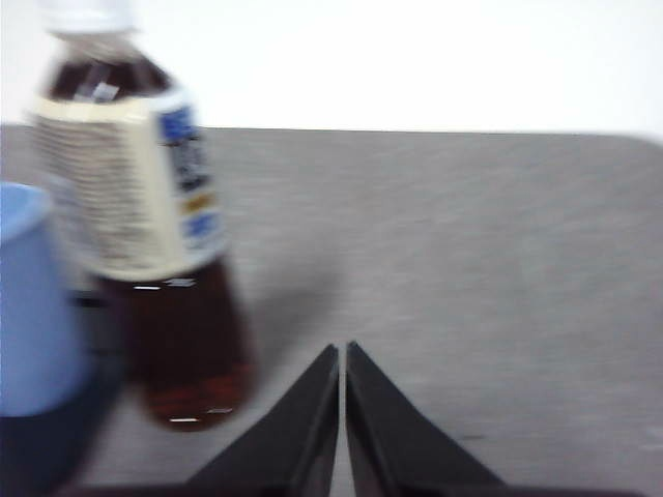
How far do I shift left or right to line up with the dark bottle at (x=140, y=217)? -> Left: 80 mm
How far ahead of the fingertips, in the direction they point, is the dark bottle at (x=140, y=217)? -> 75 mm
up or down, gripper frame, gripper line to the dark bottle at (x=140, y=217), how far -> Up: 15 mm
